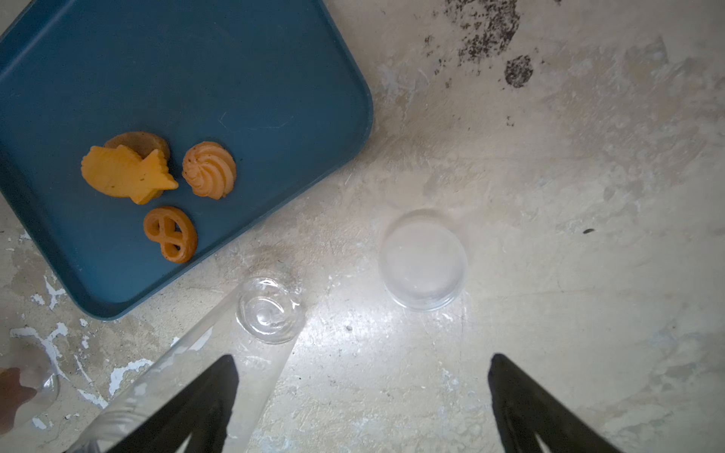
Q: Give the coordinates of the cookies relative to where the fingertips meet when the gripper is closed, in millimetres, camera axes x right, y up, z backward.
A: (-115, 89, -96)
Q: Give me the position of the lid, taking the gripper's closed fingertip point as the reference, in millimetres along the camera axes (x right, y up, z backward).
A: (49, 25, -103)
